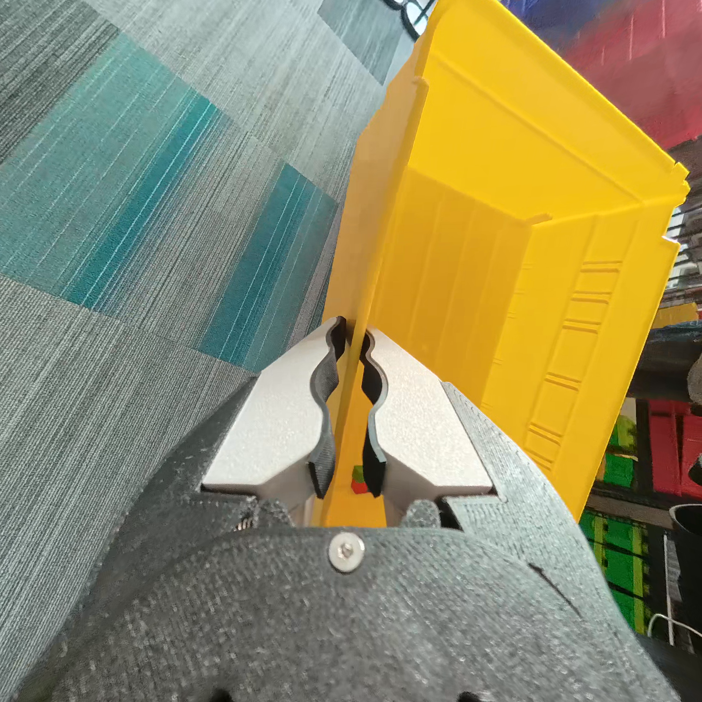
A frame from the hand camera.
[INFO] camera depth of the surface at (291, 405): 8 centimetres
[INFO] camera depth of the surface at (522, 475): 7 centimetres
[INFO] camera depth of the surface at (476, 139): 19 centimetres
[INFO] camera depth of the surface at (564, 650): 4 centimetres
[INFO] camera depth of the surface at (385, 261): 22 centimetres
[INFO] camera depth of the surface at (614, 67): 123 centimetres
